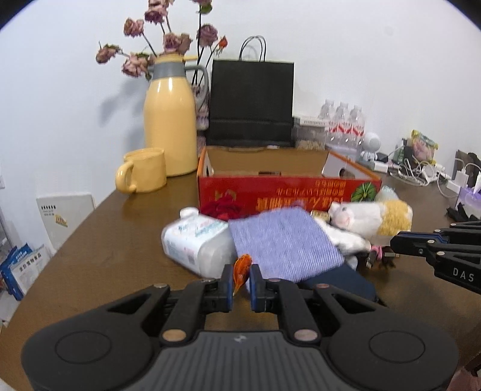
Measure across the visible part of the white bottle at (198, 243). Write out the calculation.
Physical size ≈ 6.6 cm
Edge pixels: (185, 267), (214, 218)
Size in the image = √((214 − 185)² + (267 − 218)²) = 57 px
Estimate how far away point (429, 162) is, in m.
0.755
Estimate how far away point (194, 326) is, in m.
0.065
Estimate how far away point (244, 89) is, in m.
0.597
